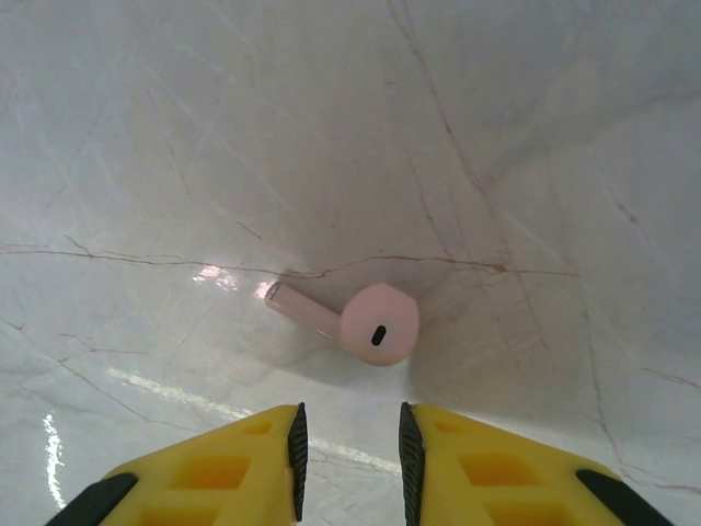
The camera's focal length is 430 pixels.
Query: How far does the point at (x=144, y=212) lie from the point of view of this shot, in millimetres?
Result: Looking through the camera, the point at (x=144, y=212) is about 97 millimetres away.
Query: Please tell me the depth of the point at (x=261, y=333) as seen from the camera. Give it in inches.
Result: The camera sees the point at (x=261, y=333) at a depth of 4.0 inches.
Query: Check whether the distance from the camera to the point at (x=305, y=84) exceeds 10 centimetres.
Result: No
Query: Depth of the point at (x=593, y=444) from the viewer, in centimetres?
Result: The estimated depth of the point at (x=593, y=444) from the camera is 9.4 centimetres.
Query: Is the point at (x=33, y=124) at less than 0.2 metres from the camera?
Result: Yes
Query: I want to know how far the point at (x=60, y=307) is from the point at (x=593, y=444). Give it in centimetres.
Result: The point at (x=60, y=307) and the point at (x=593, y=444) sit about 13.6 centimetres from each other.
